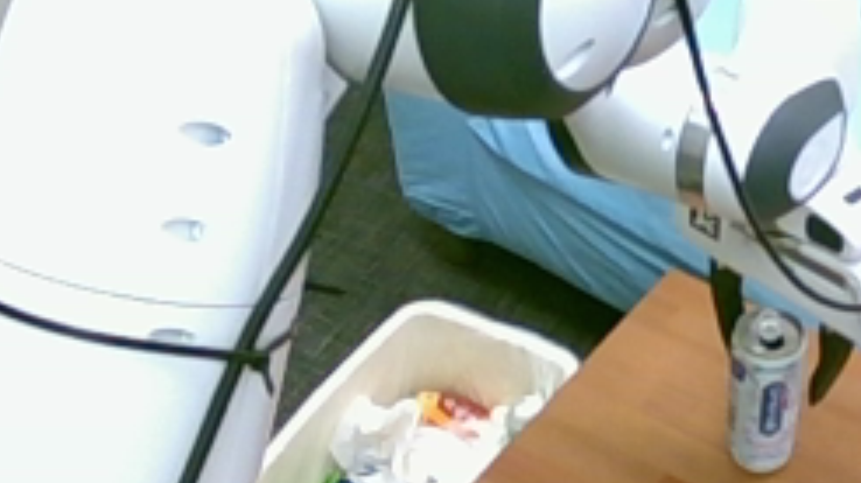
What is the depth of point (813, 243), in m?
0.94
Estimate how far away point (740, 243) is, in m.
1.03
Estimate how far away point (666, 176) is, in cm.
85.3
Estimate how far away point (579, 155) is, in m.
0.88
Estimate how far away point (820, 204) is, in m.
0.93
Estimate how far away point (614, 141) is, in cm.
85.7
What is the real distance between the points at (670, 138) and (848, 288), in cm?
19.8
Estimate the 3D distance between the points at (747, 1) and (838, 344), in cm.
27.7
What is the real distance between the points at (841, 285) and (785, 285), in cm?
5.7
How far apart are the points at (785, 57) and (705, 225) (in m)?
0.23
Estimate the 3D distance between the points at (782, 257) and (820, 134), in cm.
17.2
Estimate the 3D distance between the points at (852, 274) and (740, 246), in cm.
11.7
